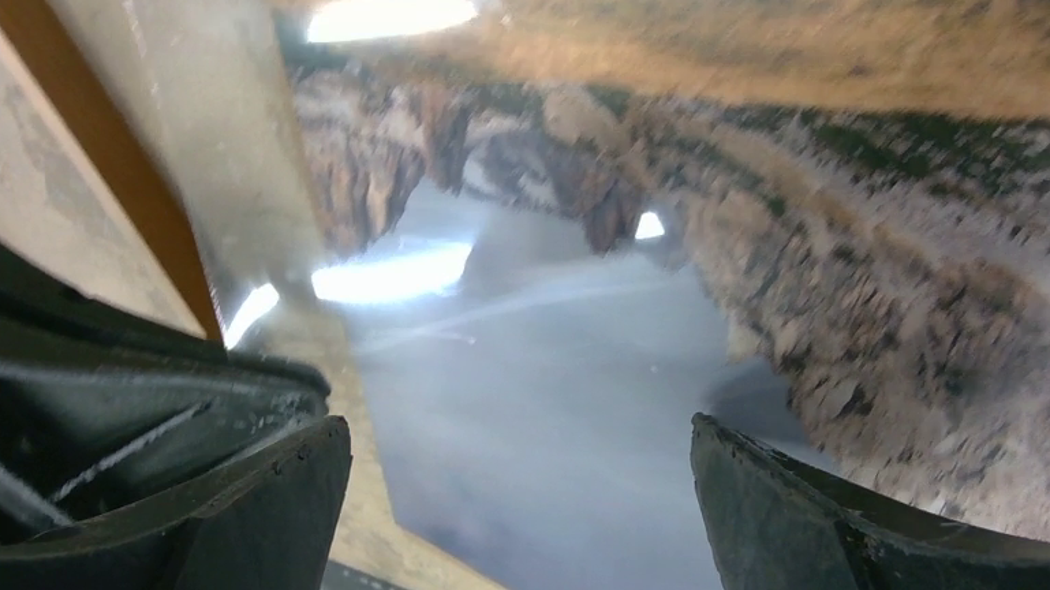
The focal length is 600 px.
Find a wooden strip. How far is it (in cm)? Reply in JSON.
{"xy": [103, 133], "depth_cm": 23.0}
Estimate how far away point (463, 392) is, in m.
0.205
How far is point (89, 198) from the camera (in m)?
0.293
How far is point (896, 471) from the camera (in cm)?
13.2
